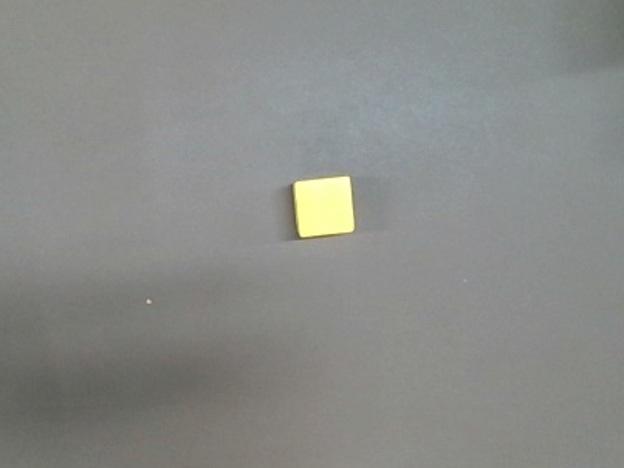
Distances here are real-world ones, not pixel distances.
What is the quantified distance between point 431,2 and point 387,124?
11.4 centimetres

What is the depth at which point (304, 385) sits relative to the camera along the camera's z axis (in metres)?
0.593

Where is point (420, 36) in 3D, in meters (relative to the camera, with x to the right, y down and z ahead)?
(0.097, -0.179, 0.574)

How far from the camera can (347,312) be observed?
590 mm

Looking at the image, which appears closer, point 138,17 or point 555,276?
point 138,17

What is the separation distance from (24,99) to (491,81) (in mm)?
437

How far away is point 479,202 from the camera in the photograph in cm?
58.9

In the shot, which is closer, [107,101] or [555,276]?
[107,101]

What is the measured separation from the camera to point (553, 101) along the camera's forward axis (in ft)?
1.920

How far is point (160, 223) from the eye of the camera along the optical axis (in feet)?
1.878

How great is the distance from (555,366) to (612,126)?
0.233 metres

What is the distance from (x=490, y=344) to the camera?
1.970 feet

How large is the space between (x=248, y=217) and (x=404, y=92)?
0.186 metres

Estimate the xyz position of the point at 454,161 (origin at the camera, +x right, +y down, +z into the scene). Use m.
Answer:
(0.132, -0.066, 0.584)

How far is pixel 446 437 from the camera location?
606 millimetres

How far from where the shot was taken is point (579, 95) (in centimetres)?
58.6
